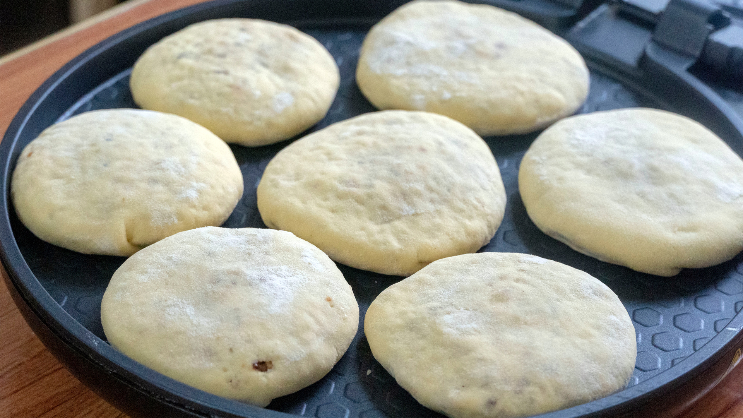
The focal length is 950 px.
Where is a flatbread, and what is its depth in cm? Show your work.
Position in the image: (232, 312)
Edge pixels: (101, 303), (357, 321)
Span in pixels = √((357 − 101)² + (321 − 303)²) = 257 px
True span ≈ 9.3 cm
Depth = focal length × true span ÷ span in pixels = 950 × 9.3 ÷ 257 = 34.4 cm
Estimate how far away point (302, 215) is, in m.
0.390
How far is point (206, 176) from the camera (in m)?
0.402
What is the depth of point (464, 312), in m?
0.345
